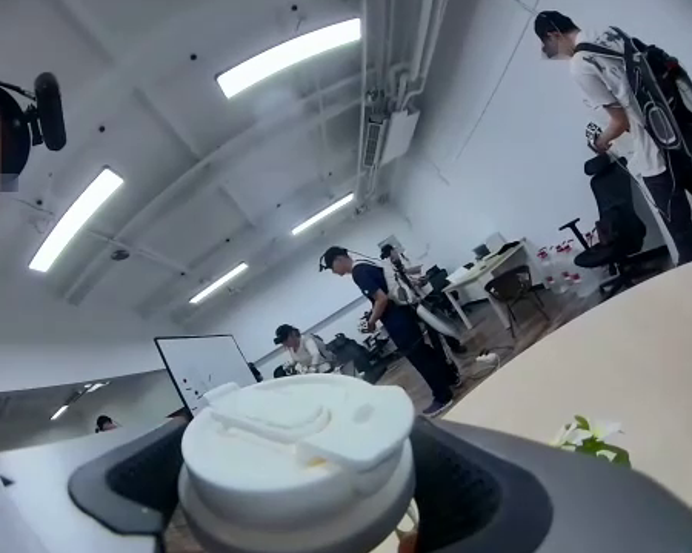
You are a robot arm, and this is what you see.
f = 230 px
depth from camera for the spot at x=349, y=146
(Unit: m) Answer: I'd estimate 3.61 metres.
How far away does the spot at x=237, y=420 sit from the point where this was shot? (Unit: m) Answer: Approximately 0.07 metres.
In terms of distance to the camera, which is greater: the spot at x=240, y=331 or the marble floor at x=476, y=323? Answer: I can't see the marble floor here.
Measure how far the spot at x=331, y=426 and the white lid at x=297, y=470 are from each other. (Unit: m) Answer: 0.02 metres
